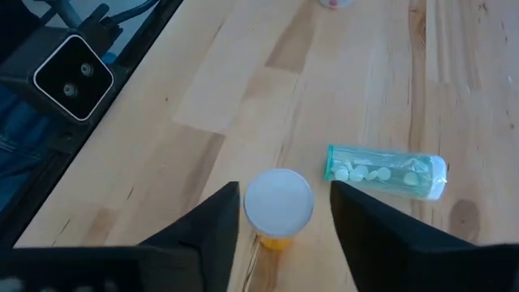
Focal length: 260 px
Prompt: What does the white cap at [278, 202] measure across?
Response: 26 millimetres

